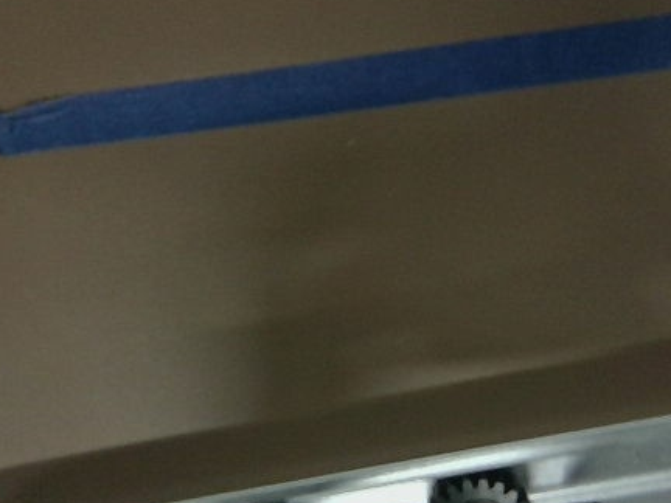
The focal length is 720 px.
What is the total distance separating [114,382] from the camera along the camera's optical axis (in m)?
0.16

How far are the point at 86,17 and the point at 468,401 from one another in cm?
11.0

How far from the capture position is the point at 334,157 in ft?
0.48

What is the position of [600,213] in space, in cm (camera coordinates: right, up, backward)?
(5.3, 0.8, -14.1)

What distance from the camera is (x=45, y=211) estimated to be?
15.4 cm

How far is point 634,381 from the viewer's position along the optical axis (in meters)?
0.14

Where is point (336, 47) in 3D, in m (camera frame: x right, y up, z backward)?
(0.000, 0.040, -0.144)

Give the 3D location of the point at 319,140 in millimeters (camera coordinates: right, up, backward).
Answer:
(-3, 22, -146)

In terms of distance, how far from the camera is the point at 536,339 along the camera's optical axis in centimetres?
14.5

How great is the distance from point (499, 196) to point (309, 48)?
48mm

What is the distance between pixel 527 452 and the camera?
0.470 feet

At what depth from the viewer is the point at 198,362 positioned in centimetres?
15.4

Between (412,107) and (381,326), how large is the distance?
0.04 m

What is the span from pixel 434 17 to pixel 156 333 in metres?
0.09

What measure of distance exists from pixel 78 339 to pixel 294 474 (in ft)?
0.18

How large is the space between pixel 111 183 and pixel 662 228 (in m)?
0.11

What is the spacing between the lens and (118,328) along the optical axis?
155 millimetres

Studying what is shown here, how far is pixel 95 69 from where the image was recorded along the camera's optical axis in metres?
0.15
